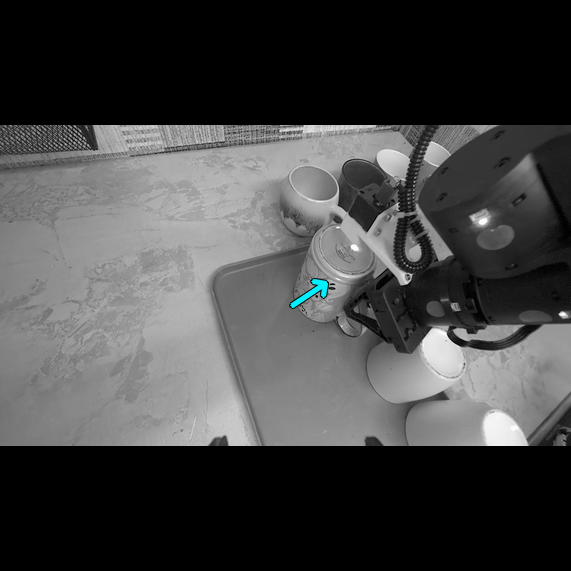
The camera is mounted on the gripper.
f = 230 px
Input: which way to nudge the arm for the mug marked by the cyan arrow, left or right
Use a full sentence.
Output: To bring the tool in line with the mug marked by the cyan arrow, nudge it right.
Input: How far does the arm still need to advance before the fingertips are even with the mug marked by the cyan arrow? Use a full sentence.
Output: Looking down the gripper's axis, the fingertips are behind the mug marked by the cyan arrow by 191 millimeters.
